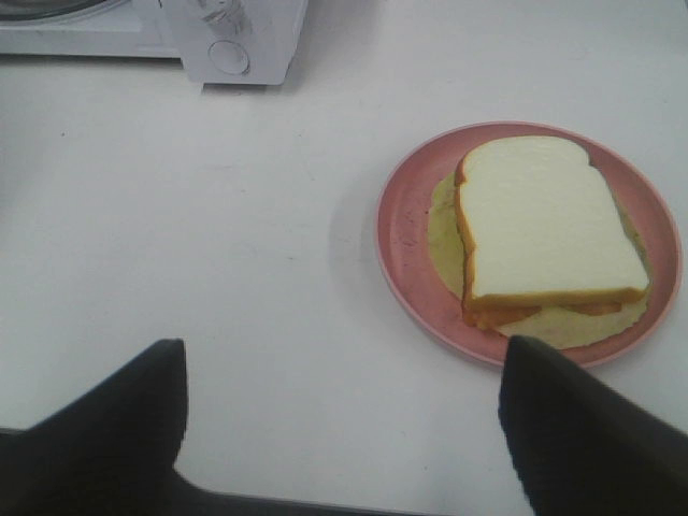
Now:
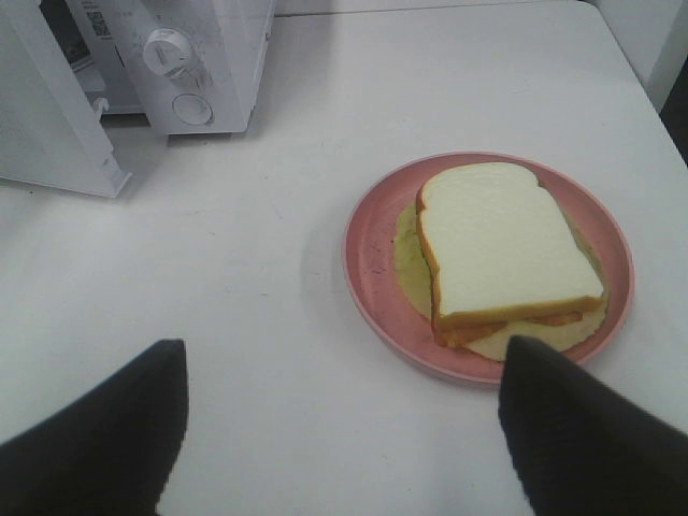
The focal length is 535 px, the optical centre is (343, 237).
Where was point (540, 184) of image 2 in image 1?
[591, 163]
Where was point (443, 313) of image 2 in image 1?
[475, 294]
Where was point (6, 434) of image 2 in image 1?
[31, 375]
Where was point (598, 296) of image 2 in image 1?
[642, 288]
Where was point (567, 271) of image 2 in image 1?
[611, 260]
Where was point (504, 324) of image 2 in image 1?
[538, 309]
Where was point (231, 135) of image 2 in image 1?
[267, 88]
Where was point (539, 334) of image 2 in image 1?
[573, 323]
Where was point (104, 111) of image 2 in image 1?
[137, 53]
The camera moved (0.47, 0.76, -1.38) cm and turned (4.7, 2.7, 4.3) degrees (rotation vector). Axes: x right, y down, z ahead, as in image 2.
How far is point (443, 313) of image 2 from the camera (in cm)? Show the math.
In image 1: (475, 294)
Lens distortion: small
Without the rotation = (475, 294) rotated by (-4.7, -2.7, -4.3) degrees = (455, 329)
Shift in y = 329 − 313 = 16 px
Pixels from centre = 329 − 237 = 92 px
Depth = (focal length × move down − pixels from centre × move ahead) ÷ shift = (535 × 0.76 − 92 × (-1.38)) ÷ 16 = (406.6 − (-126.96)) ÷ 16 = 533.56 ÷ 16 = 33.3 cm
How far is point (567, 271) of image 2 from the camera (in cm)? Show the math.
In image 1: (611, 260)
Lens distortion: small
Without the rotation = (611, 260) rotated by (-4.7, -2.7, -4.3) degrees = (584, 284)
Shift in x = 584 − 567 = 17 px
Pixels from centre = 584 − 343 = 241 px
Depth = (focal length × move right − pixels from centre × move ahead) ÷ shift = (535 × 0.47 − 241 × (-1.38)) ÷ 17 = (251.45 − (-332.58)) ÷ 17 = 584.03 ÷ 17 = 34.4 cm
